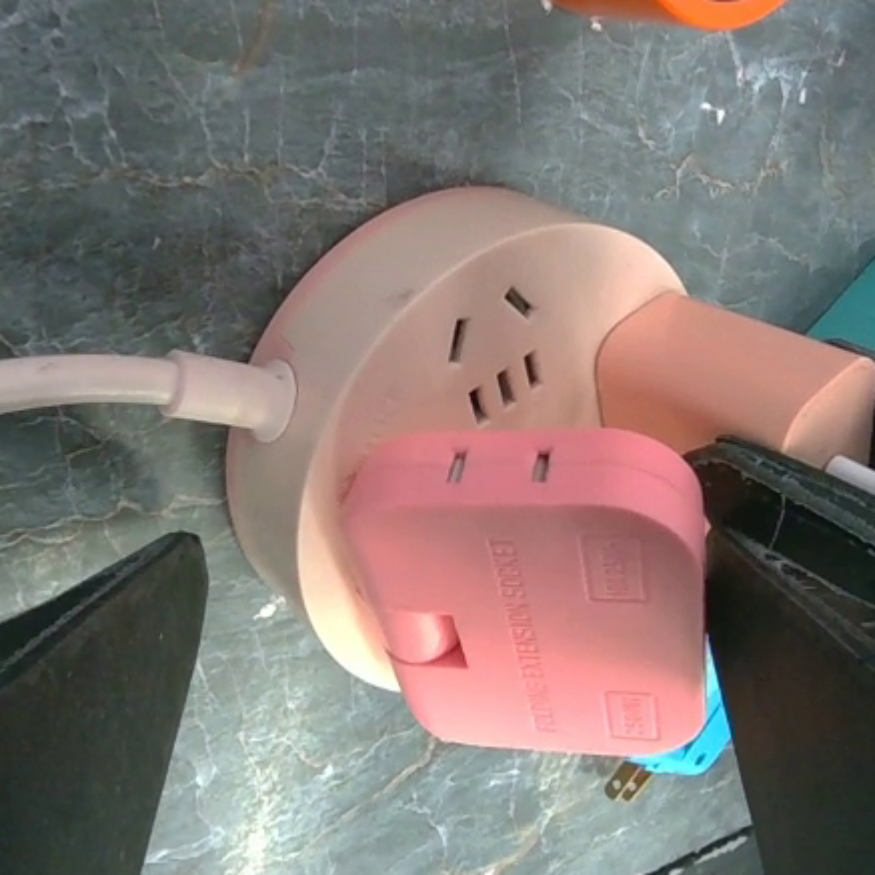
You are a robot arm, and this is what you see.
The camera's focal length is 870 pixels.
If the photo were cut along a vertical line running between the round pale-pink socket near (399, 301) and the square pink plug near (539, 579), which piece would hold the round pale-pink socket near (399, 301), the right or left one? Format: JSON -> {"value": "left"}
From the camera's angle, does the square pink plug near (539, 579) head right if it's pushed at the round pale-pink socket near (399, 301)? Format: JSON -> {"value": "no"}
Going from the top of the image toward the bottom, which do you get to later: the round pale-pink socket near (399, 301) or the square pink plug near (539, 579)? Format: JSON -> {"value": "the square pink plug"}
